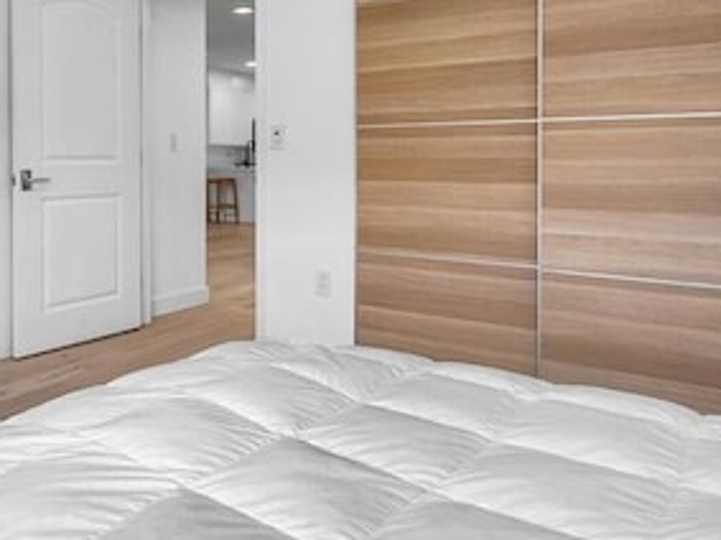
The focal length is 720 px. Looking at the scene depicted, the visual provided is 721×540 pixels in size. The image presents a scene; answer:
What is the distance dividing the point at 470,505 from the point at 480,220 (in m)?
2.15

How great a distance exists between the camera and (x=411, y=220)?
331 cm

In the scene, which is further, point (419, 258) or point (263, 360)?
point (419, 258)

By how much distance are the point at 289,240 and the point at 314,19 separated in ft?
3.64

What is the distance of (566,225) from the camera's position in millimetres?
2974

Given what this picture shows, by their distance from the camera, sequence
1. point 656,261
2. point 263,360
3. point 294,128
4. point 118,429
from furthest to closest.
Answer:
point 294,128, point 656,261, point 263,360, point 118,429

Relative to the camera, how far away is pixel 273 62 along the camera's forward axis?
3.53 metres

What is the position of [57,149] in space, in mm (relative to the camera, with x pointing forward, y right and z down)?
(3513, -1600, -632)

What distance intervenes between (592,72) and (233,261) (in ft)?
15.2

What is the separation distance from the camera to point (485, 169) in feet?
10.2

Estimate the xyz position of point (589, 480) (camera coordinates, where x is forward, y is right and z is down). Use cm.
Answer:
(119, 31, 29)

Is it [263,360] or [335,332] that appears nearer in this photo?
[263,360]

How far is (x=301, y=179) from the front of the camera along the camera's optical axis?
3.57 meters

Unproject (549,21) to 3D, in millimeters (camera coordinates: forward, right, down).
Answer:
(2890, 697, -966)

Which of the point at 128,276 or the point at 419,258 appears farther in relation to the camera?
the point at 128,276

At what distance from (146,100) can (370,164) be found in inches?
64.5

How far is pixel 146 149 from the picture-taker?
13.7 feet

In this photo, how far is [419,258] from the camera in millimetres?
3315

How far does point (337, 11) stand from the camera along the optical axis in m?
3.38

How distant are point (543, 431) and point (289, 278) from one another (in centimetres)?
240

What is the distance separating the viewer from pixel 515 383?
1.67 m

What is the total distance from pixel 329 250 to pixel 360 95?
2.51 ft

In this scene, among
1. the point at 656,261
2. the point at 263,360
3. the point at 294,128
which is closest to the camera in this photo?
the point at 263,360
